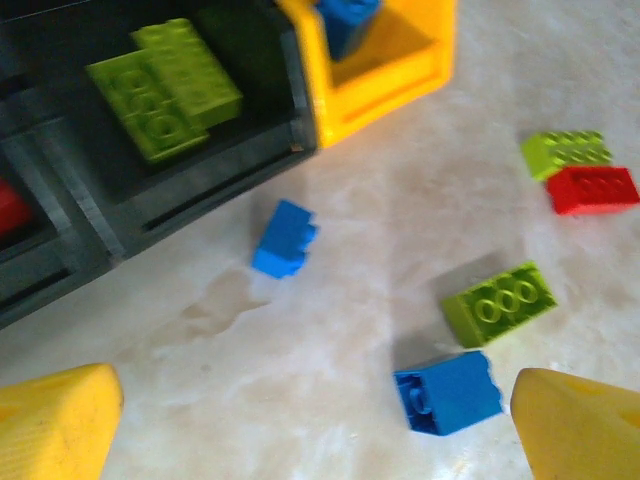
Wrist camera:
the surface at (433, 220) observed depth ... 0.263 metres
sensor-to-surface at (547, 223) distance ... 0.290 metres
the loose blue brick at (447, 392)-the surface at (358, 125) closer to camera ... The loose blue brick at (447, 392)
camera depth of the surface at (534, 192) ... 0.297 metres
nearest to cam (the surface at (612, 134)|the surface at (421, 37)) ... The surface at (421, 37)
